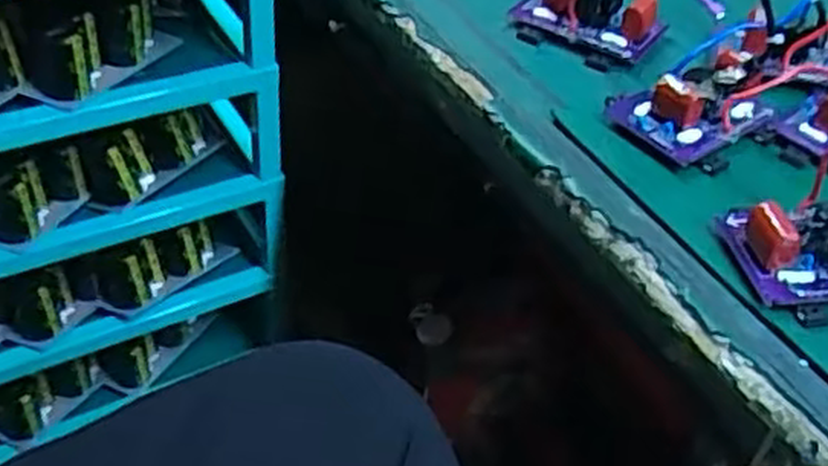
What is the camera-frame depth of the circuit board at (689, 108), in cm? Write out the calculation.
Edges: (610, 126), (750, 58)
True span across the line of sight: about 9.3 cm
Span in pixels = sqrt((750 - 610)^2 + (126 - 58)^2) = 156 px
Focal length: about 910 px
Distance = focal length * true span / span in pixels = 910 * 9.3 / 156 = 54.2 cm
